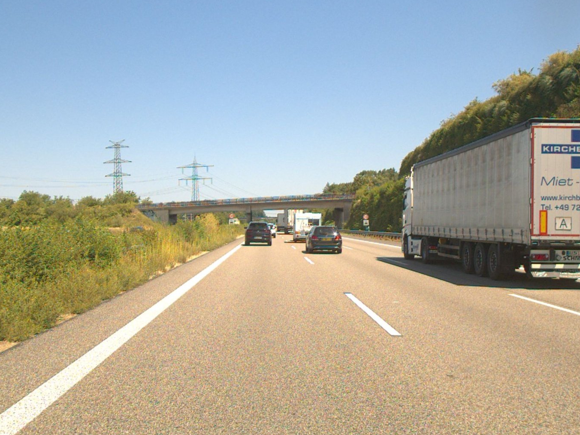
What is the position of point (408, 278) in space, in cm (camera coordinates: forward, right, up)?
(1986, 337, -166)

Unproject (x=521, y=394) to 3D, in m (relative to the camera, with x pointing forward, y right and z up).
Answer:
(6.34, 2.11, -1.53)

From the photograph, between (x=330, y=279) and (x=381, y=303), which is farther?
(x=330, y=279)

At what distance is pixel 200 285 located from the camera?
1724 centimetres

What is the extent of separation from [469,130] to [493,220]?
60332 millimetres

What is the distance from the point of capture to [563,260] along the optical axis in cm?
1702

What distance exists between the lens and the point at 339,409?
18.7 feet

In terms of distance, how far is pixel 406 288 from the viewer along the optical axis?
55.5 ft

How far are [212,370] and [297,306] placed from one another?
5.87 meters

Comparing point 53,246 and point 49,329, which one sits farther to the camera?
point 53,246

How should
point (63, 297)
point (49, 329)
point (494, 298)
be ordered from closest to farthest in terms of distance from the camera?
point (49, 329), point (63, 297), point (494, 298)

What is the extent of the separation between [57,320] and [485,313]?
23.5 feet

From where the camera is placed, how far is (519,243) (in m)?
18.4

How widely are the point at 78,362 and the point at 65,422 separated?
2.31 m

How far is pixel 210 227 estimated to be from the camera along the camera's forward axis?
4877 centimetres

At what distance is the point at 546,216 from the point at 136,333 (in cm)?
1072

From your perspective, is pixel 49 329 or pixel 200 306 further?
pixel 200 306

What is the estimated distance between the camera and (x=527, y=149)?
17547mm

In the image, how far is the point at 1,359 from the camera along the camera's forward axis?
764cm

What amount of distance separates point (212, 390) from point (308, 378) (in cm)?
103

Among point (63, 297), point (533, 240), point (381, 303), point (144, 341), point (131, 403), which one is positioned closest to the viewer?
point (131, 403)

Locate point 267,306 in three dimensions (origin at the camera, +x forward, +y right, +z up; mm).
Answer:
(12938, -431, -1580)

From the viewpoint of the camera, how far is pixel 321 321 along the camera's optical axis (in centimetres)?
1103
